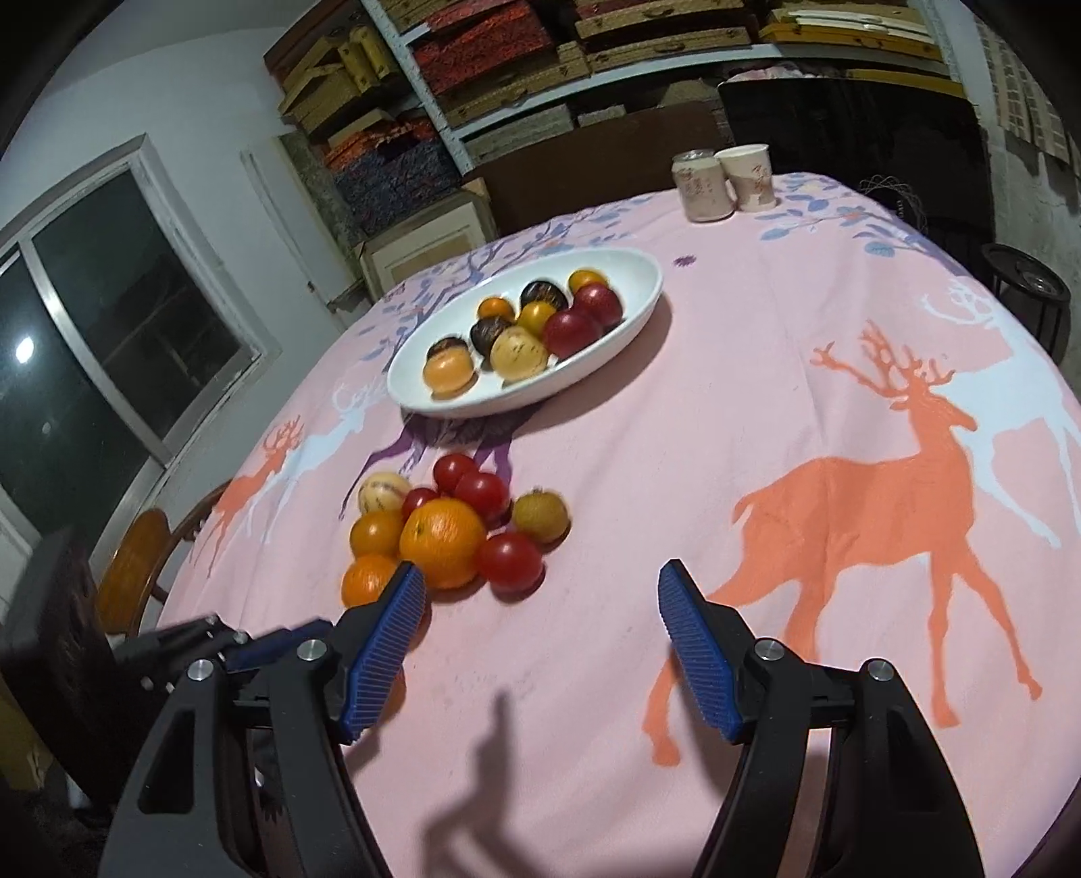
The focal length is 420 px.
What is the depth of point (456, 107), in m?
1.035
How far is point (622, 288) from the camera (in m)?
0.352
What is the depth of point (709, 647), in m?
0.078
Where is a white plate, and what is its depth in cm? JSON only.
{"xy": [632, 272], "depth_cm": 34.5}
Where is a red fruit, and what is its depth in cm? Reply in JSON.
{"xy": [448, 471], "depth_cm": 24.8}
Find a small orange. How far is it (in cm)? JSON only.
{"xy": [444, 535], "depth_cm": 19.7}
